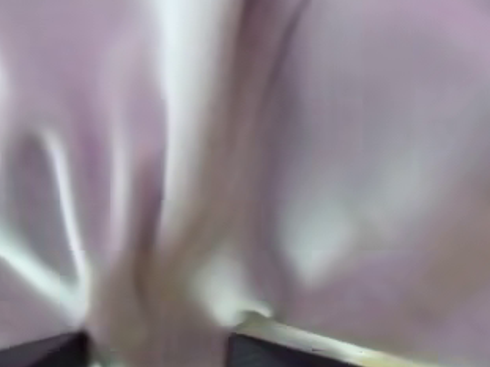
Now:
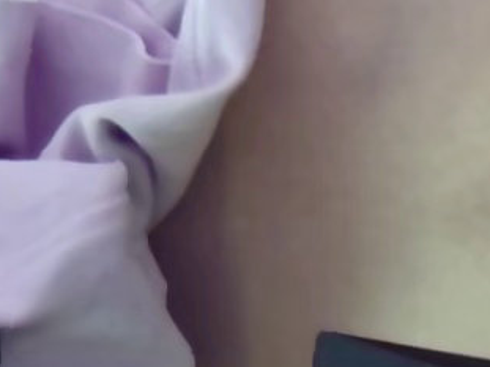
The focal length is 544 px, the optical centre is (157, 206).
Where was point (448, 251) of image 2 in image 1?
out of view
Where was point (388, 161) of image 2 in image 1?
out of view
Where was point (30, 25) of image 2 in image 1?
out of view
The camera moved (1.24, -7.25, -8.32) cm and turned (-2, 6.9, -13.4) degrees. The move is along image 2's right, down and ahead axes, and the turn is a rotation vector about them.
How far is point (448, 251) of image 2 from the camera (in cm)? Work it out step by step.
In image 1: out of view, so can't triangulate
Estimated depth ≈ 12.2 cm
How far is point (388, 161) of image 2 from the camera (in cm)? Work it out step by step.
In image 1: out of view, so can't triangulate
Estimated depth ≈ 12.3 cm
